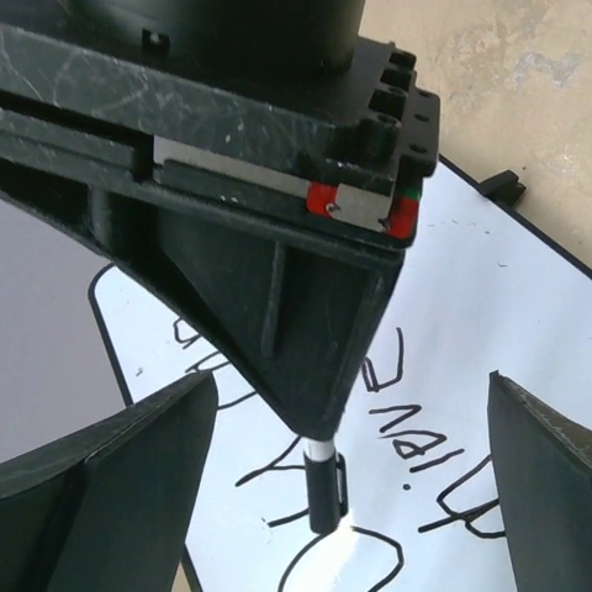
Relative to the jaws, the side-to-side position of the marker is 9 mm left.
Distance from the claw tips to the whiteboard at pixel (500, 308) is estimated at 210 mm.
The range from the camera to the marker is 176 mm.
